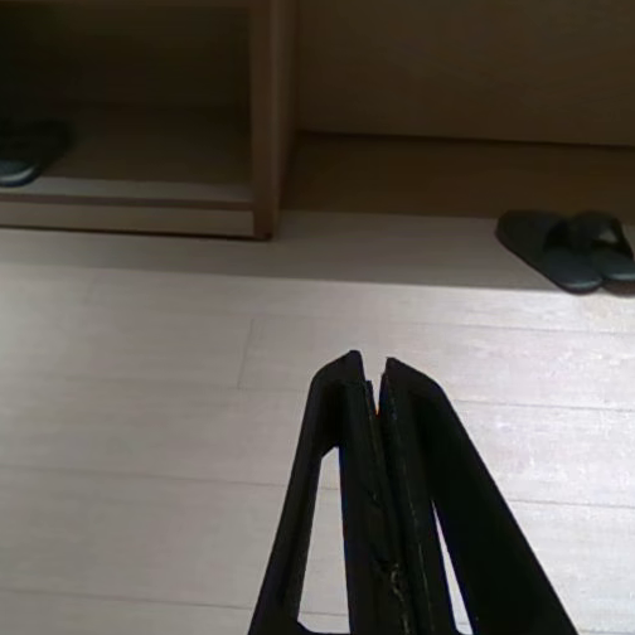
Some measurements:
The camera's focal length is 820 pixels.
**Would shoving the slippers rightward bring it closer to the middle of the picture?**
No.

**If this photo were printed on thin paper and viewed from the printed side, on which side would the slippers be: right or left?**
Right.

